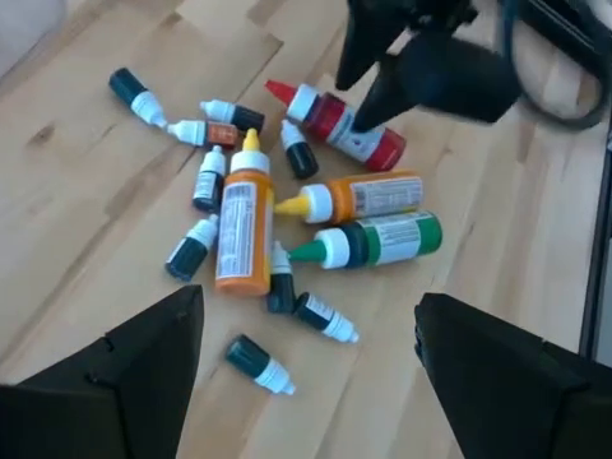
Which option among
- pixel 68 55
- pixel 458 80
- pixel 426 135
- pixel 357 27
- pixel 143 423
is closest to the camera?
pixel 143 423

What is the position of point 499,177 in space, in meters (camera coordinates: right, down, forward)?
(0.178, -0.048, 0.396)

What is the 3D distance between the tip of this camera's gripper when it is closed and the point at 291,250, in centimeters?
16.9

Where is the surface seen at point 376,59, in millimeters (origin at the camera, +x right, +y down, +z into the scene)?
(46, -111, 275)

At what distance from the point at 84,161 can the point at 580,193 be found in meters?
0.46

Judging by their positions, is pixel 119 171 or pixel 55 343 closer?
pixel 55 343

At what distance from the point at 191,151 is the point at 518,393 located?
11.15 inches

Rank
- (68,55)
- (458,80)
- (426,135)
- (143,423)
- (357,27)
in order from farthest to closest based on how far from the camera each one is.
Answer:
(426,135), (68,55), (357,27), (458,80), (143,423)

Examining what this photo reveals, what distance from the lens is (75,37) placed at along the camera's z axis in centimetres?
30.9

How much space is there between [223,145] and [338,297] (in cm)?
13.6

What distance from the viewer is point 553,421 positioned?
0.214 feet

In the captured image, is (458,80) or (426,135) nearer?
(458,80)

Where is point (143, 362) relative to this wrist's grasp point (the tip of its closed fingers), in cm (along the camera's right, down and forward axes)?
(-2.8, 0.1, -4.5)

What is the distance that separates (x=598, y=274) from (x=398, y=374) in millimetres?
233

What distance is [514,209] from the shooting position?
0.39 meters

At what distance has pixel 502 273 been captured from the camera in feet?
1.18

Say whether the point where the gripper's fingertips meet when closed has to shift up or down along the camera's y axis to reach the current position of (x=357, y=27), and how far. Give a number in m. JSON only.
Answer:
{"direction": "up", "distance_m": 0.146}

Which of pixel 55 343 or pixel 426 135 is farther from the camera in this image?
pixel 426 135

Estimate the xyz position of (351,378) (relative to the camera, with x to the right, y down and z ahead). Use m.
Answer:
(0.030, 0.102, 0.284)

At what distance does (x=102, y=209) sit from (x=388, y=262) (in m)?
0.20

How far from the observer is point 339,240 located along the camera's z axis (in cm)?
27.6

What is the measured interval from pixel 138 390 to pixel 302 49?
37.0 cm

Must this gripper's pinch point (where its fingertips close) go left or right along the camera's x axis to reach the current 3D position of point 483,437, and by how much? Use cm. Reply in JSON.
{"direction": "right", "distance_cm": 3.2}

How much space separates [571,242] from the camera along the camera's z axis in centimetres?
40.2

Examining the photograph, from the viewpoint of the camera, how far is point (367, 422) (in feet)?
0.92

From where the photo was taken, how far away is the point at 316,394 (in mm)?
271

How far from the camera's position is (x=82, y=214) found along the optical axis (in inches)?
10.81
